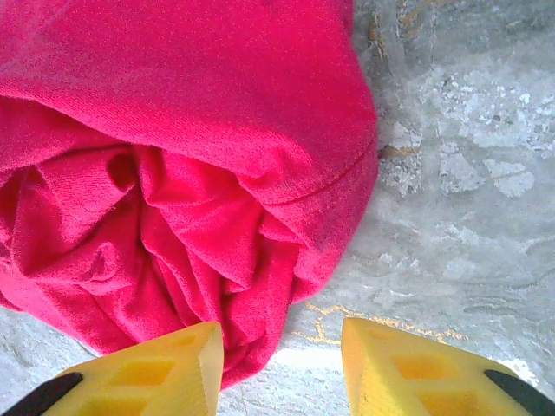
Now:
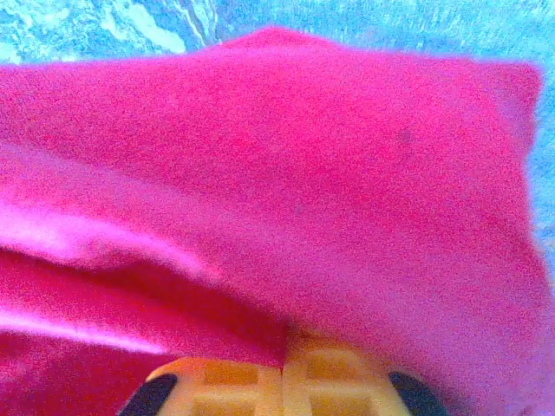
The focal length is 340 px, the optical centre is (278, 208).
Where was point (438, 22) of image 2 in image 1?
out of view
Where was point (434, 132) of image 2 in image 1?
out of view
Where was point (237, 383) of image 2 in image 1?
on the gripper
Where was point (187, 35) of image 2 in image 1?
out of view
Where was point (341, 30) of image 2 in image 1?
out of view
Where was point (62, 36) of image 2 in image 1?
out of view
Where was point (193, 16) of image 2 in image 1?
out of view
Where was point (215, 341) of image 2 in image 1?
on the gripper
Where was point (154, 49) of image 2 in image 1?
out of view
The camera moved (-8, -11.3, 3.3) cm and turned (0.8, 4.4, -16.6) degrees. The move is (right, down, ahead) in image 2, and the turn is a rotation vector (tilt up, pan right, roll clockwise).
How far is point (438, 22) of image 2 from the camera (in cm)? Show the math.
In image 1: out of view, so can't triangulate
Depth ≈ 14.1 cm
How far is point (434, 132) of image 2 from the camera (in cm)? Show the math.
In image 1: out of view, so can't triangulate
Depth ≈ 11.5 cm
